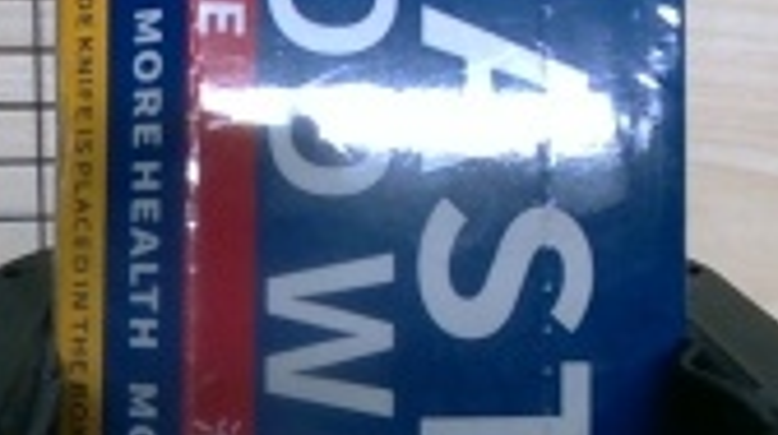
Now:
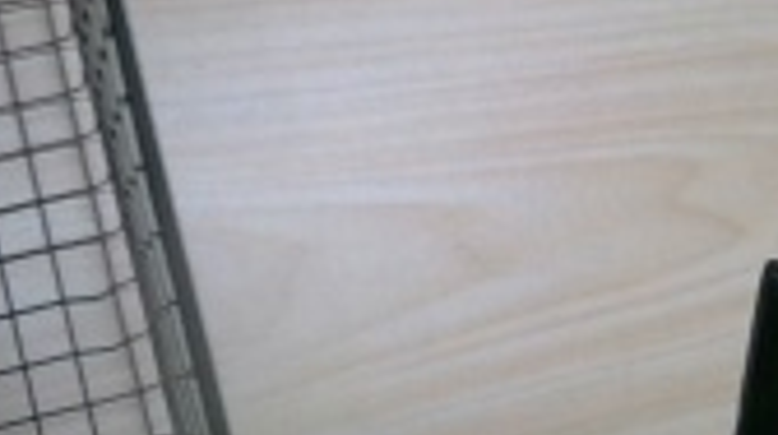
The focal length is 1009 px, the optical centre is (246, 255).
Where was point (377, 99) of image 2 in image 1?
out of view
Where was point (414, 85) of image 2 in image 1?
out of view
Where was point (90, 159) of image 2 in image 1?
hidden
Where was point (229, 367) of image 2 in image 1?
hidden
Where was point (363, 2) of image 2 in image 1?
out of view
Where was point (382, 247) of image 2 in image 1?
[764, 223]
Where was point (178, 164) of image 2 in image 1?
hidden
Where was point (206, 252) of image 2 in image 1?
hidden
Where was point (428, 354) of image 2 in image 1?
out of view
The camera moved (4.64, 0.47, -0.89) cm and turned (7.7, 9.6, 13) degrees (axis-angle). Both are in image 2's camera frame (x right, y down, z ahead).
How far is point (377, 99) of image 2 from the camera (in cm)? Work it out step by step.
Same point in image 1: out of view, so can't triangulate
Depth ~ 27.6 cm
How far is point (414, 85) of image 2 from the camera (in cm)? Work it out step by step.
Same point in image 1: out of view, so can't triangulate
Depth ~ 27.9 cm
